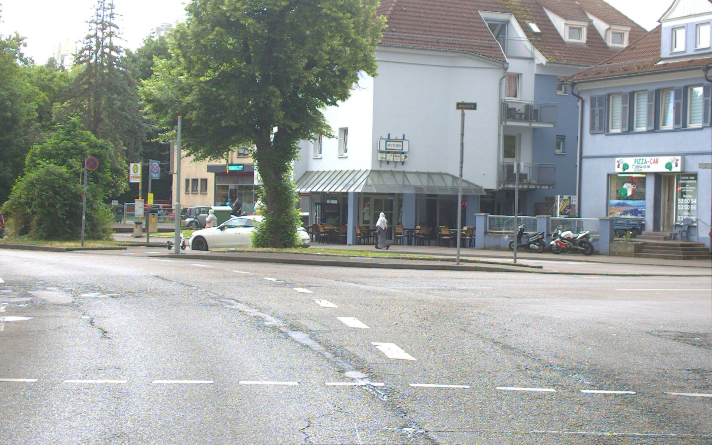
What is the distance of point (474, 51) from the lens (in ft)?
189

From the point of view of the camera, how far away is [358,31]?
33773 millimetres

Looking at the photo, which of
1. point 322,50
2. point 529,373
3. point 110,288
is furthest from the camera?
point 322,50

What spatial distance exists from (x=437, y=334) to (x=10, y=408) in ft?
22.6

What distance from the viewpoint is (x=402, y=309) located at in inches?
732

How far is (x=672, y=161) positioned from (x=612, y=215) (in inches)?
178

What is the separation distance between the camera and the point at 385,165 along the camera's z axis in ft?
185

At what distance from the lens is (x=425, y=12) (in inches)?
2332

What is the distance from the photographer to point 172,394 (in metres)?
9.88

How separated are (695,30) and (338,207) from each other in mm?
20721

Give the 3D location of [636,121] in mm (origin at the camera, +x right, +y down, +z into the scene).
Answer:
(11586, -3907, 51991)

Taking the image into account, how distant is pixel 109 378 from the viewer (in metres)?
10.7

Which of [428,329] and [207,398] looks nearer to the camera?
[207,398]

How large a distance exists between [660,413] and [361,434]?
2729 mm

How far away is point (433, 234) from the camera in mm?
58309

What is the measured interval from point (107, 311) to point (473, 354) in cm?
614

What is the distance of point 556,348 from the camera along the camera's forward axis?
46.3ft

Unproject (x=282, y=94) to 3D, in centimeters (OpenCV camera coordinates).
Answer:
(-203, -353, 3651)

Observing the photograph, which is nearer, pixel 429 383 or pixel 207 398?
pixel 207 398

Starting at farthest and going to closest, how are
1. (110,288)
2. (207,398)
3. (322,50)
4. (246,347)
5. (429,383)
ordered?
(322,50) > (110,288) > (246,347) > (429,383) > (207,398)

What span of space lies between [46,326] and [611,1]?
55292 millimetres

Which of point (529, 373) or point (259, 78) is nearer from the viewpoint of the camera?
point (529, 373)

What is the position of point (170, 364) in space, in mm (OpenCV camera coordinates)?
(-1670, 1328, 11611)
